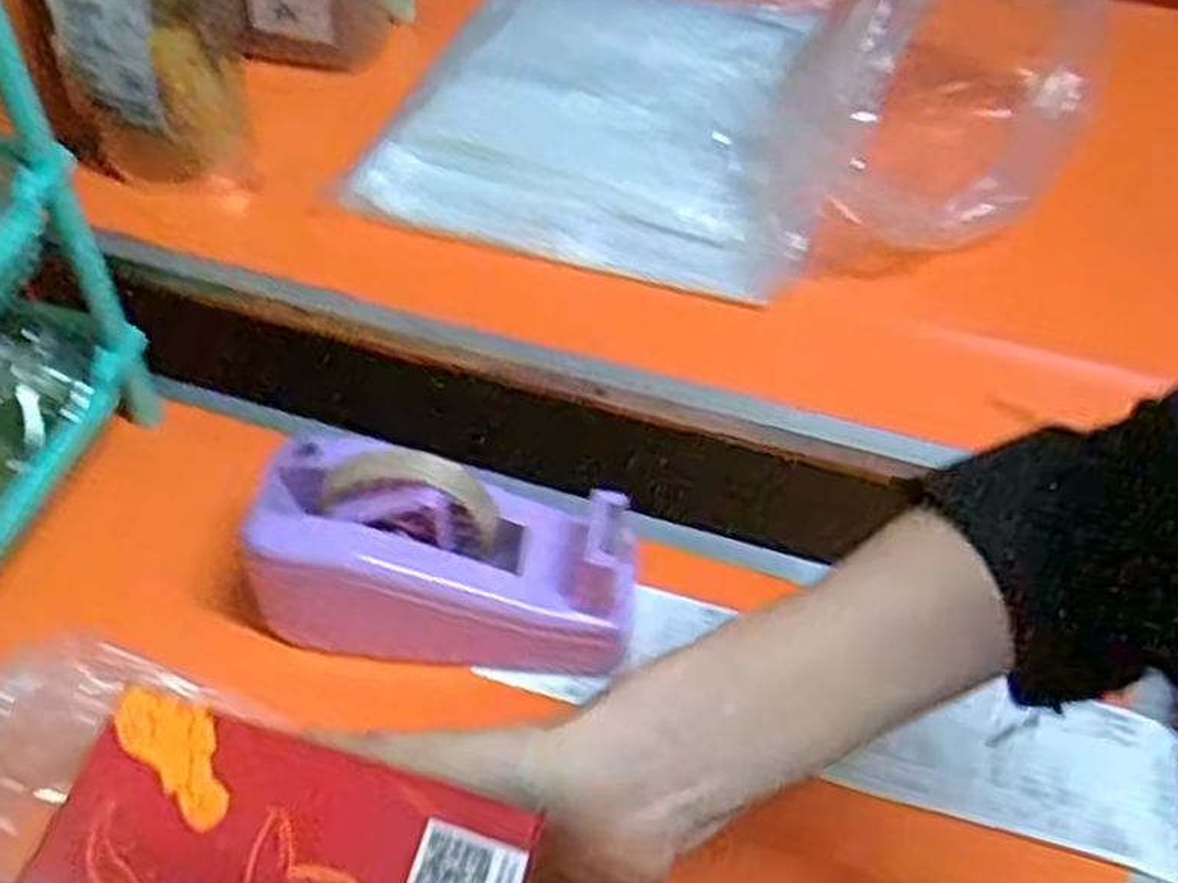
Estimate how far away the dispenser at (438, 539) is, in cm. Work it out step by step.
Endpoints: (237, 534), (634, 589)
Physical size ≈ 20.8 cm
Apparent size = sqrt((634 - 237)^2 + (589 - 534)^2) = 401 px
Focal length ≈ 1120 px
Distance from the camera = focal length * physical size / apparent size = 1120 * 20.8 / 401 = 58.1 cm
